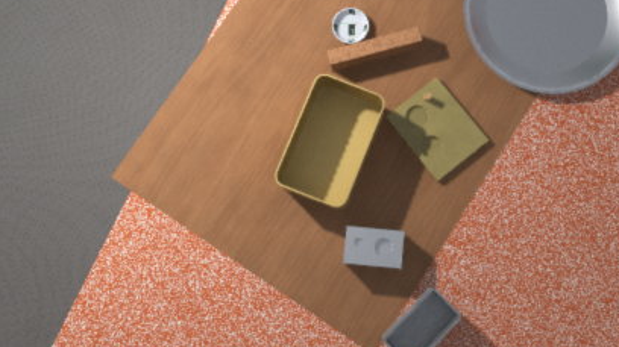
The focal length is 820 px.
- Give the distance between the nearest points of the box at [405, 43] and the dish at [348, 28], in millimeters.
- approx. 8 millimetres
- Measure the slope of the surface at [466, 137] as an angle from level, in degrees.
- approx. 0 deg
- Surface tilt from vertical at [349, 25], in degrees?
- approx. 89 deg
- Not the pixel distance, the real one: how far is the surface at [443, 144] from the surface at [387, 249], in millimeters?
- approx. 161 millimetres
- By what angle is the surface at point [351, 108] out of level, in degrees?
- approx. 0 deg
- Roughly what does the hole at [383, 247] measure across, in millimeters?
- approx. 24 millimetres
